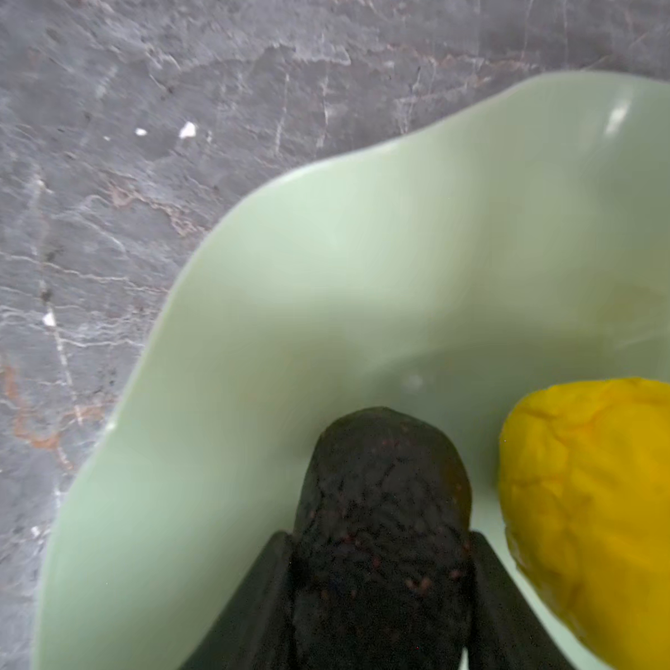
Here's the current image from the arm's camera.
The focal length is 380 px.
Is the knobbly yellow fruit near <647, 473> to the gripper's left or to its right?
Right

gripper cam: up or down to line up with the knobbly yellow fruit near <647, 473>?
Up

